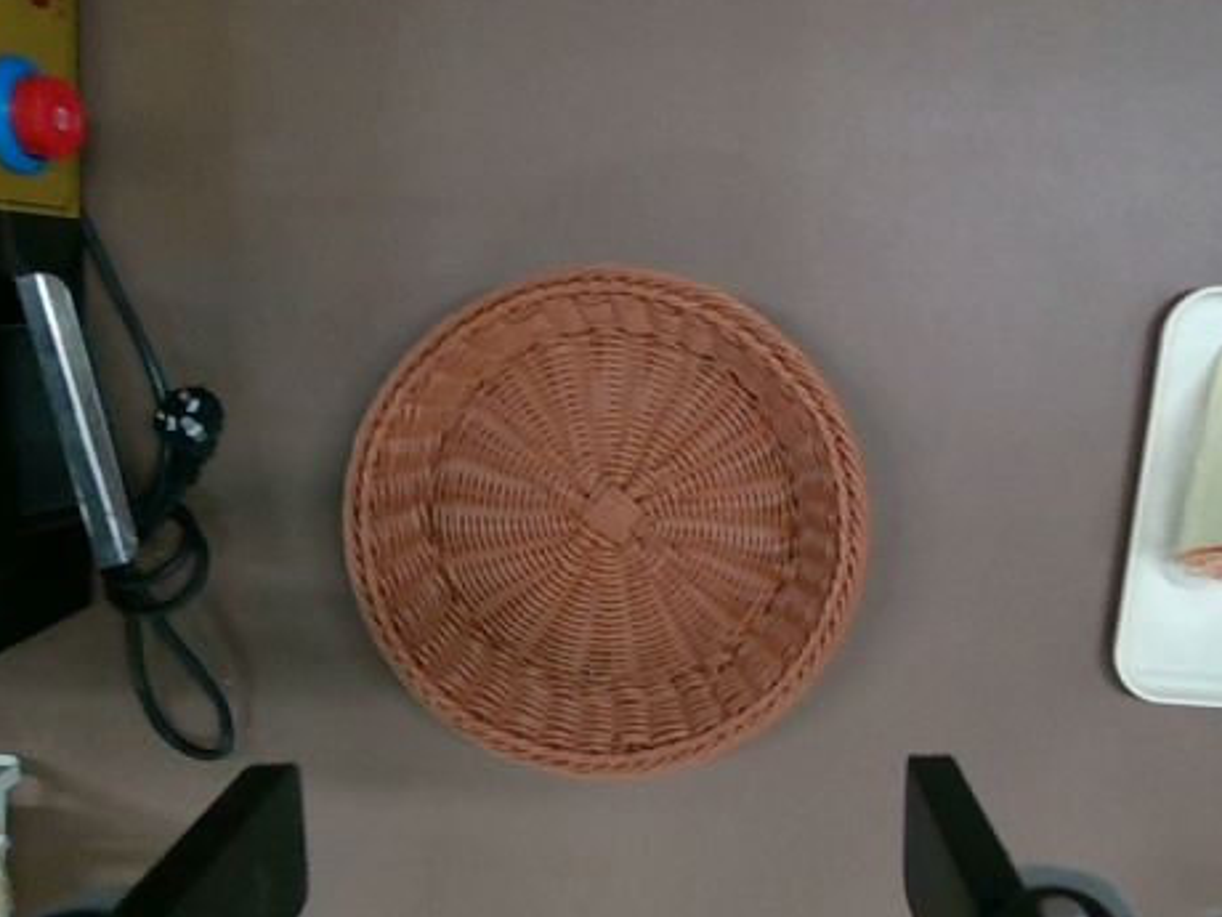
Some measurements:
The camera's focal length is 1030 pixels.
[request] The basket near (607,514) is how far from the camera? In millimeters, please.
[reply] roughly 614 millimeters
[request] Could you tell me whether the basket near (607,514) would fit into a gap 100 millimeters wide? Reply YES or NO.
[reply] NO
